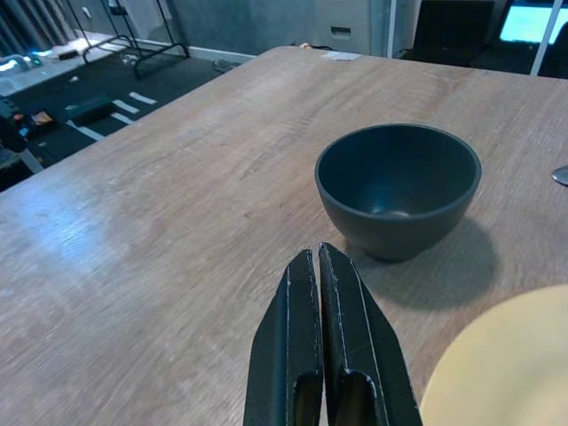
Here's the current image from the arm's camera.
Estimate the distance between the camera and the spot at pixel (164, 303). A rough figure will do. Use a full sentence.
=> The spot at pixel (164, 303) has a depth from the camera of 27cm.
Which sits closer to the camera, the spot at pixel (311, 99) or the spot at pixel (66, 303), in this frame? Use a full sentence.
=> In this photo, of the spot at pixel (311, 99) and the spot at pixel (66, 303), the one closer to the camera is the spot at pixel (66, 303).
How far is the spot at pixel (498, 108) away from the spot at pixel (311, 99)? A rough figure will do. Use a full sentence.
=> A string stretched from the spot at pixel (498, 108) to the spot at pixel (311, 99) would measure 22cm.
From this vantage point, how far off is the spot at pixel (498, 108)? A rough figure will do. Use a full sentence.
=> The photo places the spot at pixel (498, 108) at a depth of 38cm.
